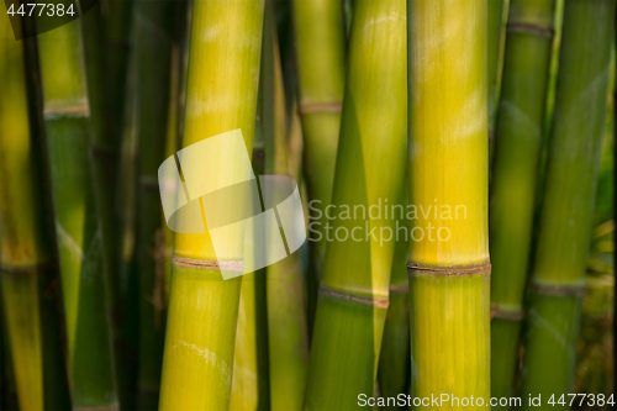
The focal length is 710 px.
true length of the bamboo node ring @ (449, 269) ... 0.070 m
estimated depth of the bamboo node ring @ (449, 269) ... 0.594 m
